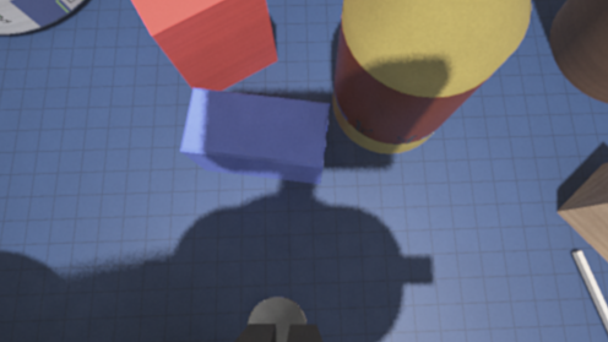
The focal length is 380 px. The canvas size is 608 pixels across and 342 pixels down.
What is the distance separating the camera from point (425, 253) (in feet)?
0.510

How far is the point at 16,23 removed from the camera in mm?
172

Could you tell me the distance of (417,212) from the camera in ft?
0.521

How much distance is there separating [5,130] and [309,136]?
13.9cm

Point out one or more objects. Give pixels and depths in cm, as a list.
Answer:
- coin [280,315]: 15.1 cm
- bottle [425,33]: 8.5 cm
- block [256,135]: 13.2 cm

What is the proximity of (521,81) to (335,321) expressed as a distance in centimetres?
13.5

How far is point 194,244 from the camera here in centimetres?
15.9

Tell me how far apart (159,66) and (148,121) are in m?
0.027

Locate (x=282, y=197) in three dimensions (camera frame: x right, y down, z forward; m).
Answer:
(-0.009, 0.011, 0.162)

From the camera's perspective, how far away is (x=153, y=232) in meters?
0.161

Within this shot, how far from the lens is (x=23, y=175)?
168 mm

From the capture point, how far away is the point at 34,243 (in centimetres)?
16.2

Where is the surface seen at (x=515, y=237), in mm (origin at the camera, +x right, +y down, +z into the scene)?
(89, 28, 155)

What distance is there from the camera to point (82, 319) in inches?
6.10

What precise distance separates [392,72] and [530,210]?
0.342ft
